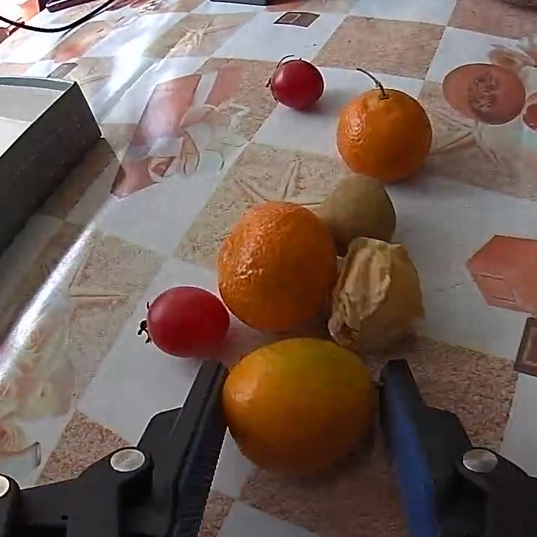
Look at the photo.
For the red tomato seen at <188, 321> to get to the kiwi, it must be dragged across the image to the right.
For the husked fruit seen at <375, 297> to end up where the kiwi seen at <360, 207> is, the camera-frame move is 0.1 in to the left, 1.0 in up and 0.8 in forward.
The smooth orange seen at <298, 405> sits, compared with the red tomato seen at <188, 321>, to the right in the photo.
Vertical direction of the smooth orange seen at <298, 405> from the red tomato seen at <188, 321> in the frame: down
